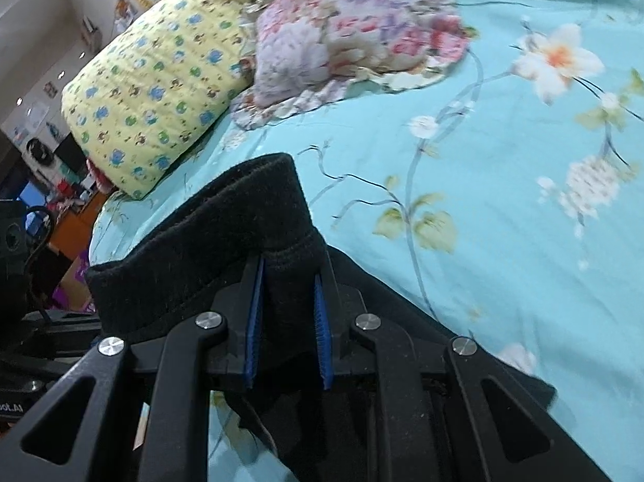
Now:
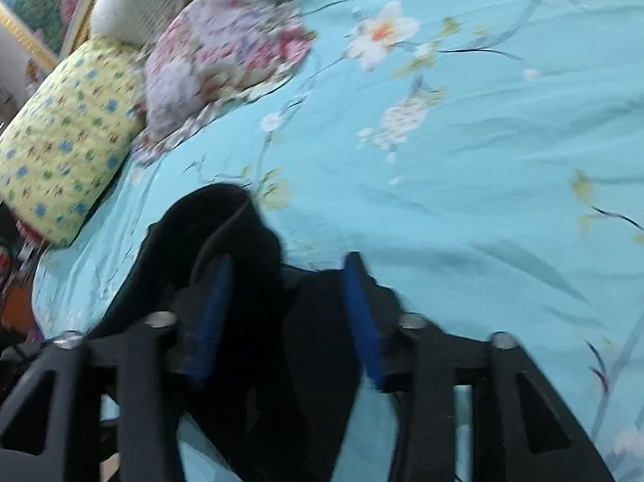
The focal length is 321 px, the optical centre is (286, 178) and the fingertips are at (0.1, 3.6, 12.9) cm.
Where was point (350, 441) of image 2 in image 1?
out of view
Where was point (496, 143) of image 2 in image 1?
out of view
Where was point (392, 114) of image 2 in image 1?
[578, 172]
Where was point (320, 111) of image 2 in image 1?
[487, 133]
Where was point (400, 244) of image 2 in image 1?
[582, 349]
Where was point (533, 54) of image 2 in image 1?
out of view
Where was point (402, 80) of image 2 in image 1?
[588, 131]
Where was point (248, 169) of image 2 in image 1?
[393, 180]
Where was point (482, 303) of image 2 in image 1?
[623, 426]
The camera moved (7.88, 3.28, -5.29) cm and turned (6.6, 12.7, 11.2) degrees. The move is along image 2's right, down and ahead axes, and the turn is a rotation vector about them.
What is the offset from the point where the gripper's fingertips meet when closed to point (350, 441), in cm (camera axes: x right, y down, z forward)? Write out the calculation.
In image 1: out of view, so can't triangulate
Depth by eye: about 11.5 cm
Right of the camera: about 3.1 cm
Down from the camera: about 12.9 cm
From the fingertips = (right, down, depth) - fingertips = (3.1, 12.9, 11.5) - (0.1, 3.6, 12.9) = (3.0, 9.3, -1.4) cm
Between the fingers? no
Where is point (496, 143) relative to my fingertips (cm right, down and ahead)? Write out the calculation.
In image 1: out of view, so can't triangulate
Depth by eye: about 15.9 cm
Right of the camera: about 12.3 cm
Down from the camera: about -2.0 cm
From the fingertips = (right, down, depth) - fingertips = (12.3, -2.0, 15.9) - (0.1, 3.6, 12.9) = (12.2, -5.6, 3.0) cm
Between the fingers? no
